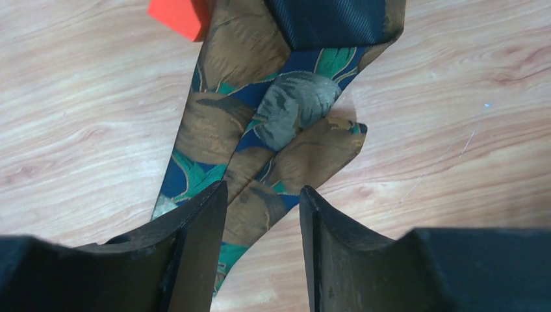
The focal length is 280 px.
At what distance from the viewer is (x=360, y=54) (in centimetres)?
13.1

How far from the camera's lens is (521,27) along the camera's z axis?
0.453 feet

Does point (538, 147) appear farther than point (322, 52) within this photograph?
Yes

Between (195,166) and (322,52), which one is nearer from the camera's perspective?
(322,52)

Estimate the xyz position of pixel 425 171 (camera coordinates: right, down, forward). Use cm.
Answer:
(9.4, 1.0, 17.1)

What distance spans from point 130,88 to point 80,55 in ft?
0.10

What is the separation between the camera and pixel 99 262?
4.4 centimetres

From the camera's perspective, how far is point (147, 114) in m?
0.17

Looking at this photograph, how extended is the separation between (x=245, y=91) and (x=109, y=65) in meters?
0.08

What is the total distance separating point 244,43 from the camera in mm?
125

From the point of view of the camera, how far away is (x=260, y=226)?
0.18 metres

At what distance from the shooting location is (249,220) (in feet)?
0.58

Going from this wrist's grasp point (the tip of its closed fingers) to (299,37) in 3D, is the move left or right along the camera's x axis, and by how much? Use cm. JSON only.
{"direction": "right", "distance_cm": 1.8}

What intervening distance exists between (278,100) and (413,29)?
78 mm

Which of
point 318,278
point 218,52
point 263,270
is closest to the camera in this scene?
point 318,278

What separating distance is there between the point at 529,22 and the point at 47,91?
0.868ft

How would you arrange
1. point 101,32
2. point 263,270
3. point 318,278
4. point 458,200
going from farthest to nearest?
point 263,270 > point 458,200 > point 101,32 > point 318,278

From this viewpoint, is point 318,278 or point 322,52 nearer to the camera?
point 318,278

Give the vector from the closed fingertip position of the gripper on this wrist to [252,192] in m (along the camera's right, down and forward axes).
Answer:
(-0.007, 0.006, 0.022)

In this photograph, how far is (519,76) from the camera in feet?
0.48

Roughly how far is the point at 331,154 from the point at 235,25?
0.273 ft

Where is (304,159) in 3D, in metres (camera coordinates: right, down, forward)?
(0.018, 0.003, 0.161)

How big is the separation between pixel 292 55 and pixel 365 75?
0.153 feet

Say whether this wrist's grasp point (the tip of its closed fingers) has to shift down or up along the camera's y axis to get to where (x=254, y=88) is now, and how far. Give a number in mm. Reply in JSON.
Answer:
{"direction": "up", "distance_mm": 52}

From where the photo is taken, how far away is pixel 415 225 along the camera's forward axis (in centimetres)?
18.7

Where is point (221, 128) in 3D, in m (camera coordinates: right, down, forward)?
(-0.029, -0.015, 0.158)

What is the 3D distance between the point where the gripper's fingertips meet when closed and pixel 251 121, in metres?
0.04
